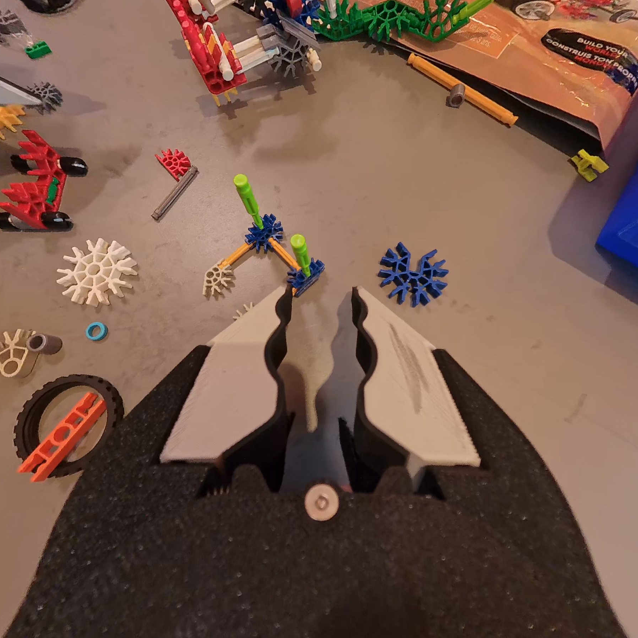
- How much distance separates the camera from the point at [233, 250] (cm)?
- Depth: 16.6cm.
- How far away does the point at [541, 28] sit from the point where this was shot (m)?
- It's about 0.196m away.
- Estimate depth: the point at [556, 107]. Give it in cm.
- It's about 17.1cm away.
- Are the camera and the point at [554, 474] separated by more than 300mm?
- no
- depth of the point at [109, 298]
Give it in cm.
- Approximately 15.7cm.
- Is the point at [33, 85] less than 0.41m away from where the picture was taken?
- yes
